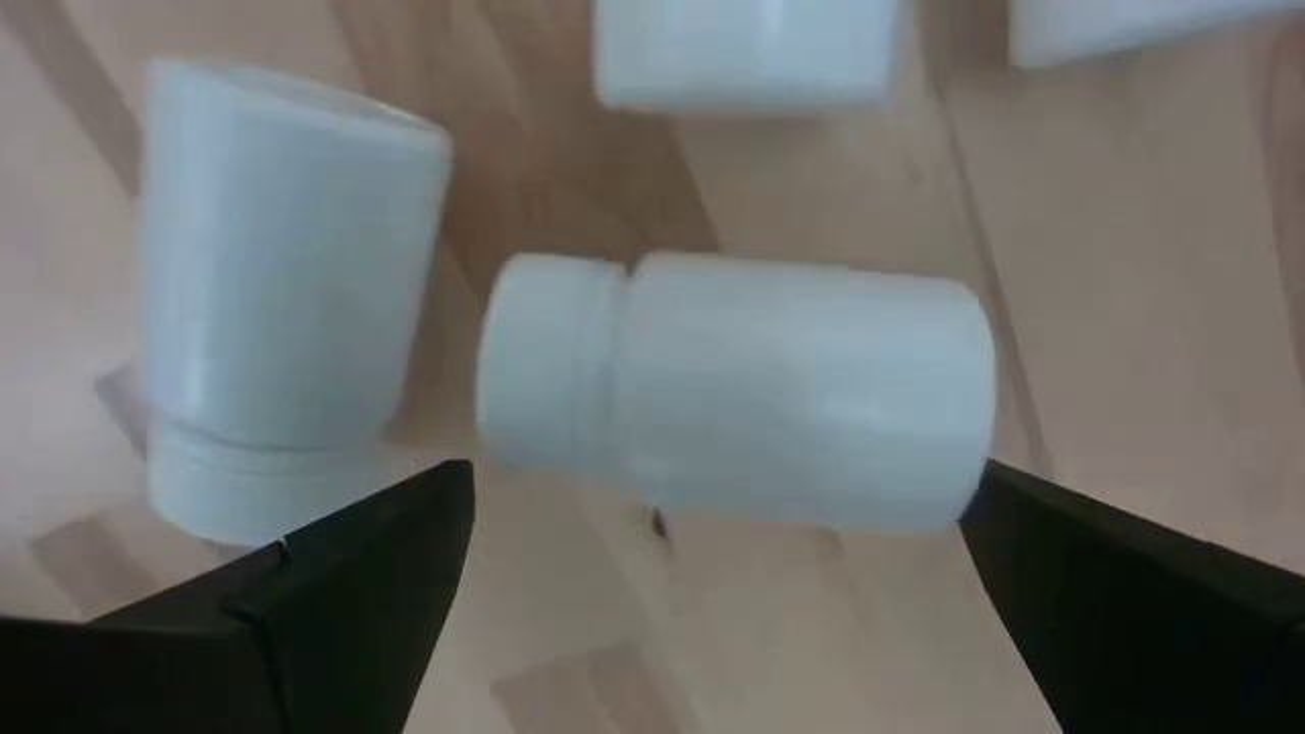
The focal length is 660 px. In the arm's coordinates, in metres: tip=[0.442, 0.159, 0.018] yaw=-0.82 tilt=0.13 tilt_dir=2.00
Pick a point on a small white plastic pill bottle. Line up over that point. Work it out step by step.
Small white plastic pill bottle: at (745, 400)
Spot straight below the gripper: (719, 483)
Offset right in the picture: about 0.004 m
Offset up in the picture: about 0.020 m
Picture right, in the arm's axes = (cos(yaw), sin(yaw)) = (cos(-0.82), sin(-0.82)) = (0.682, -0.731)
Picture up, in the arm's axes = (-sin(yaw), cos(yaw)) = (0.731, 0.682)
Move = offset right * picture right + offset up * picture up = 0.004 * (0.682, -0.731) + 0.020 * (0.731, 0.682) = (0.017, 0.011) m
Goal = tip + move = (0.442, 0.159) + (0.017, 0.011) = (0.459, 0.170) m
Length of the move = sqrt(0.017^2 + 0.011^2) = 0.02025 m
Lined up already (within 0.02 m)? 0.02025 >= 0.02, so no
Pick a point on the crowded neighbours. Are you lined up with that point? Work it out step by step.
Crowded neighbours: at (276, 306)
Spot straight below the gripper: (719, 483)
Offset right in the picture: about -0.063 m
Offset up in the picture: about 0.030 m
Picture right, in the arm's axes = (cos(yaw), sin(yaw)) = (cos(-0.82), sin(-0.82)) = (0.682, -0.731)
Picture up, in the arm's axes = (-sin(yaw), cos(yaw)) = (0.731, 0.682)
Move = offset right * picture right + offset up * picture up = -0.063 * (0.682, -0.731) + 0.030 * (0.731, 0.682) = (-0.021, 0.067) m
Goal = tip + move = (0.442, 0.159) + (-0.021, 0.067) = (0.421, 0.226) m
Length of the move = sqrt((-0.021)^2 + 0.067^2) = 0.070 m
Lined up (within 0.02 m)? 0.070 >= 0.02, so no
